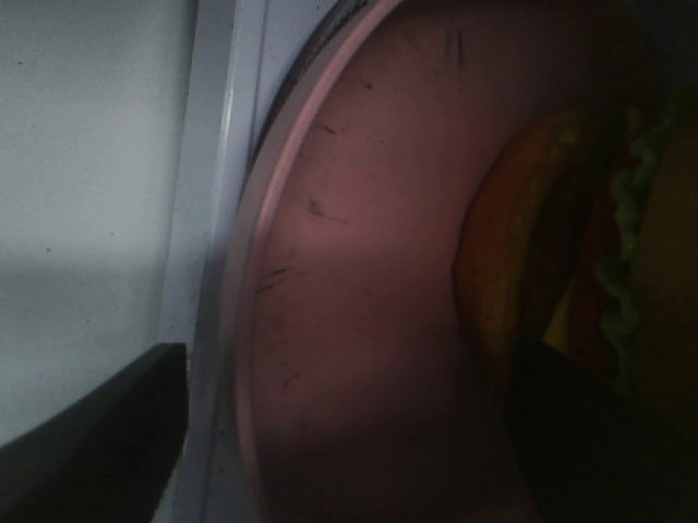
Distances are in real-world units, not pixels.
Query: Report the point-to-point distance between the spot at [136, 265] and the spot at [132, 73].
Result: 2.3 in
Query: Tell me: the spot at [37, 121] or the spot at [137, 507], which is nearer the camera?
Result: the spot at [137, 507]
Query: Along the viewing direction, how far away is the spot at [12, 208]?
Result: 6.0 in
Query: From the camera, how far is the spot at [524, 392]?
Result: 4.4 in
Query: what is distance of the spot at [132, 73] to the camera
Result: 6.6 in
